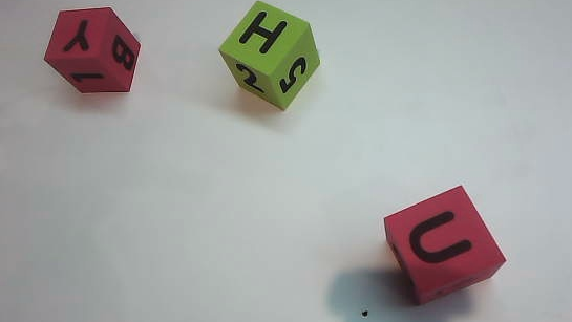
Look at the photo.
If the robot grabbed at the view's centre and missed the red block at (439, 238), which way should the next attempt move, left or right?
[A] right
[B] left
A
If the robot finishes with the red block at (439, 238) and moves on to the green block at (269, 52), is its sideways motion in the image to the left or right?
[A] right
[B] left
B
